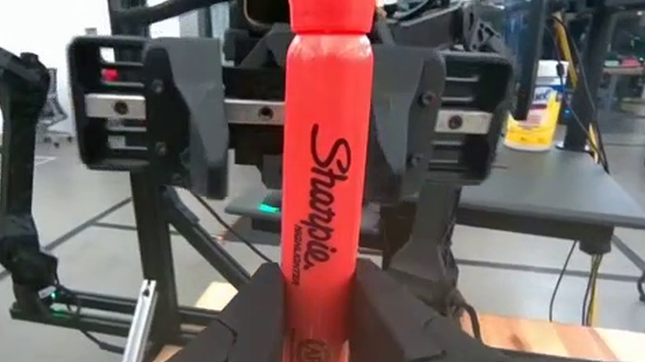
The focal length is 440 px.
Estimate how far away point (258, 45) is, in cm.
19.0
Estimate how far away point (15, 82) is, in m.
0.605
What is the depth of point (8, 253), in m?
0.658
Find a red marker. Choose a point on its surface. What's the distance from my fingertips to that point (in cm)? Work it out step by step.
Where the fingertips would meet: pixel (310, 280), depth ≈ 10.9 cm
Red marker: pixel (328, 94), depth ≈ 8.2 cm
Ahead = object depth - fingertip depth = 8.2 - 10.9 = -2.7 cm
Right of the fingertips ≈ 0.1 cm
Down from the fingertips ≈ -3.9 cm
Distance = √(ahead² + right² + down²) = √((-2.7)² + 0.1² + (-3.9)²) = 4.7 cm
